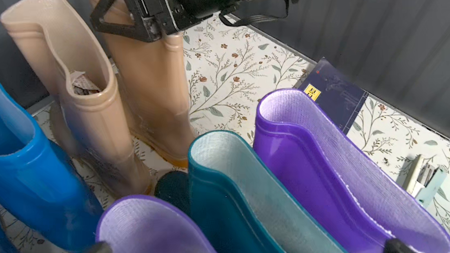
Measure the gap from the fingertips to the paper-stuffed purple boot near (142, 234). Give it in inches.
about 5 inches

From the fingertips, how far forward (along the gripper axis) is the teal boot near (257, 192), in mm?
about 74 millimetres

